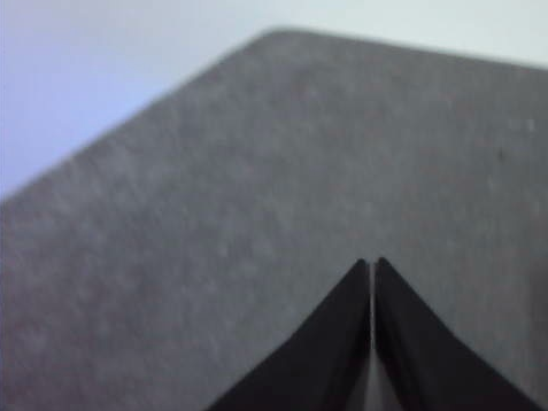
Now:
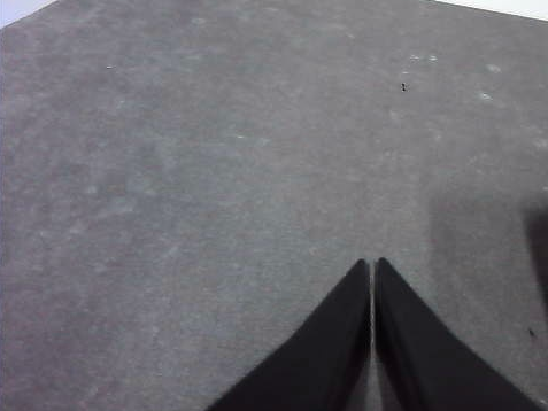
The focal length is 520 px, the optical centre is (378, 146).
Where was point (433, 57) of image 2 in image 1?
[531, 124]
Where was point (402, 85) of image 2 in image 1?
[500, 153]
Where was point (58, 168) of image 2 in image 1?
[196, 230]
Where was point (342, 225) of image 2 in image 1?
[443, 295]
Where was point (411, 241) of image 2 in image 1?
[511, 315]
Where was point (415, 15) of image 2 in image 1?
[512, 81]
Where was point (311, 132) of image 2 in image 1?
[413, 200]
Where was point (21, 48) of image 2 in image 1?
[167, 121]
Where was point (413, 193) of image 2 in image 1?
[512, 265]
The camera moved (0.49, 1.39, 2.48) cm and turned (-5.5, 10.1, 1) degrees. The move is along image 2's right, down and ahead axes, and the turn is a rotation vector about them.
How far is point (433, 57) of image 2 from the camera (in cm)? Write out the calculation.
In image 1: (531, 124)
Lens distortion: small
Without the rotation = (531, 124) rotated by (5.5, -10.1, -1) degrees = (435, 73)
Shift in y = 73 − 57 = 16 px
Pixels from centre = 73 − 146 = -73 px
Depth = (focal length × move down − pixels from centre × move ahead) / shift = (520 × 1.39 − (-73) × 2.48) / 16 = (722.8 − (-181.04)) / 16 = 903.84 / 16 = 56.5 cm
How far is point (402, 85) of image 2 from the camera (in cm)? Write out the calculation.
In image 1: (500, 153)
Lens distortion: small
Without the rotation = (500, 153) rotated by (5.5, -10.1, -1) degrees = (406, 102)
Shift in y = 102 − 85 = 17 px
Pixels from centre = 102 − 146 = -44 px
Depth = (focal length × move down − pixels from centre × move ahead) / shift = (520 × 1.39 − (-44) × 2.48) / 17 = (722.8 − (-109.12)) / 17 = 831.92 / 17 = 48.9 cm
